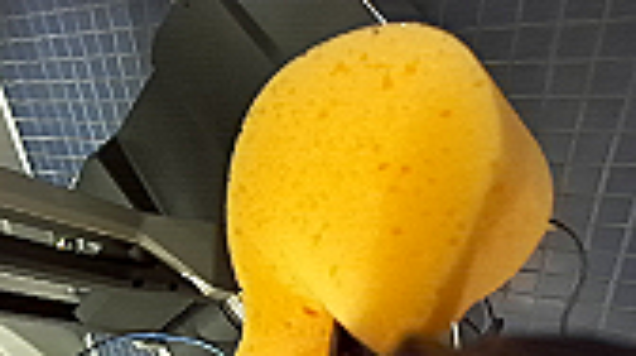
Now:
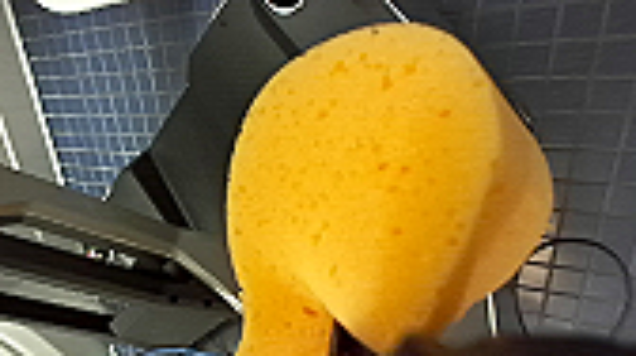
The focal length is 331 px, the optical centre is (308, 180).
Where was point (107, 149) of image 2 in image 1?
[77, 138]
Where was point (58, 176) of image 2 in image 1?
[25, 164]
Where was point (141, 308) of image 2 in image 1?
[107, 294]
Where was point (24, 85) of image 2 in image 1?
out of view
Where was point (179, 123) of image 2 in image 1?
[147, 109]
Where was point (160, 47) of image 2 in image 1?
[128, 30]
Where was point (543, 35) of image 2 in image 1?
[505, 23]
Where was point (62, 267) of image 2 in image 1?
[21, 254]
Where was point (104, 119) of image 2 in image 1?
[70, 104]
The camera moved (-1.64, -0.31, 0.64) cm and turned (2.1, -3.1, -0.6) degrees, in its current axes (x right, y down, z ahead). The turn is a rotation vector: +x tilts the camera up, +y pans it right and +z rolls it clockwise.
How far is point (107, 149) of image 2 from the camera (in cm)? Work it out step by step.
In image 1: (77, 138)
Lens distortion: small
Corrected for the turn = (77, 138) rotated by (-2.1, 3.1, 0.6) degrees = (104, 149)
Disparity in x = 104 - 107 = -3 px, too small to triangulate
Depth by eye: about 94.2 cm
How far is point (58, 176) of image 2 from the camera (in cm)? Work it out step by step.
In image 1: (25, 164)
Lens distortion: small
Corrected for the turn = (25, 164) rotated by (-2.1, 3.1, 0.6) degrees = (55, 174)
Disparity in x = 55 - 58 = -3 px, too small to triangulate
Depth by eye: about 107.0 cm
